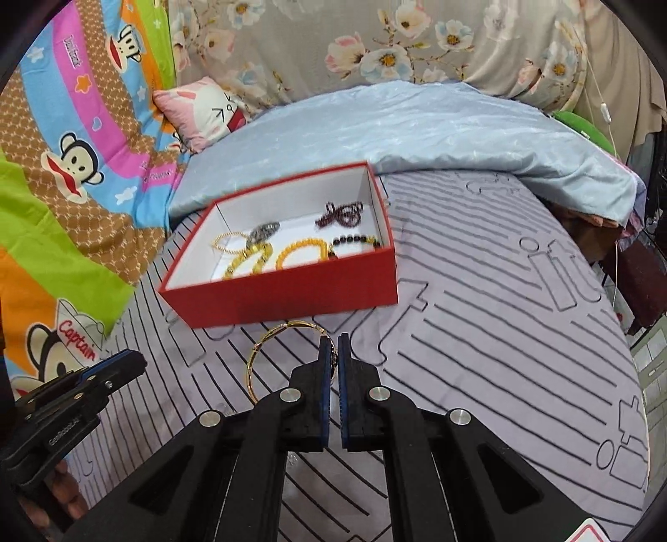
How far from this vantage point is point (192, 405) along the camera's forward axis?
198 millimetres

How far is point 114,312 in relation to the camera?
32.9cm

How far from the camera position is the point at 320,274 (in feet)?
0.65

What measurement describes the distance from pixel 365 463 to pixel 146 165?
81.0cm

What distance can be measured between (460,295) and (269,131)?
0.76 metres

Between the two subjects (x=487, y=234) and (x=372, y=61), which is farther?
(x=372, y=61)

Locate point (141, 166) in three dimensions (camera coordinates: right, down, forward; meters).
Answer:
(-0.534, -0.317, 0.512)

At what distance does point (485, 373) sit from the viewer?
16.5 centimetres

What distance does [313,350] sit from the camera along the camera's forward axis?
8.53 inches

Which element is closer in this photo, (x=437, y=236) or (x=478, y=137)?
(x=437, y=236)

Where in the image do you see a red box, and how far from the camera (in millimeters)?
[292,292], 213 millimeters

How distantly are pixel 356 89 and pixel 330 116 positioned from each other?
15.03 inches

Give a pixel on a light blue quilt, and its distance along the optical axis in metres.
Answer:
(417, 125), 0.489 metres

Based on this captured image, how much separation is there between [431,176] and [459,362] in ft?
1.01

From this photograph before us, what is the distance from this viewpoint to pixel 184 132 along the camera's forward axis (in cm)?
74.0

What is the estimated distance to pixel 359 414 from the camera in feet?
0.24

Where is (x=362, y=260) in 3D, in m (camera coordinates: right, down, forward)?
(0.020, -0.015, 0.189)

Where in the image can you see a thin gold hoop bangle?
(267, 350)

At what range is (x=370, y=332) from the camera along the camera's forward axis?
0.22m
